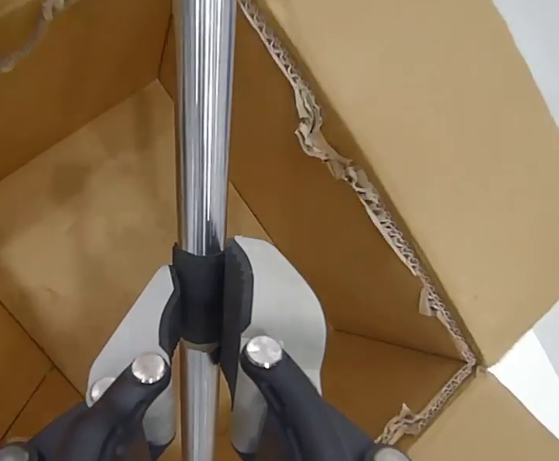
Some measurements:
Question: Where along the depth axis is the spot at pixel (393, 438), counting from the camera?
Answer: 230 mm

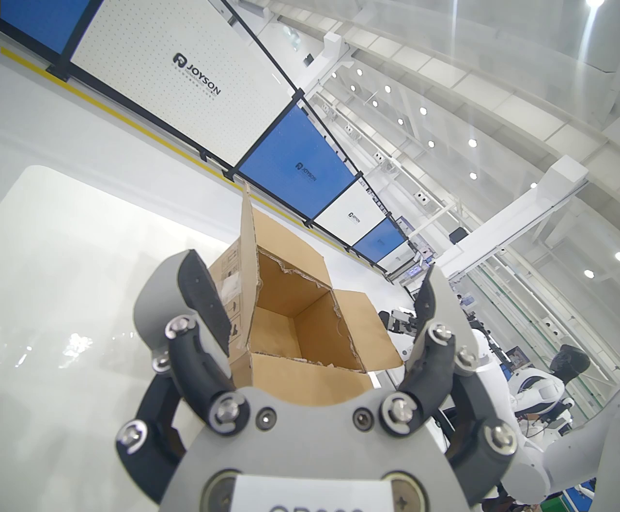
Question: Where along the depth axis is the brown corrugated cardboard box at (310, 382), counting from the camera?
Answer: 338 mm

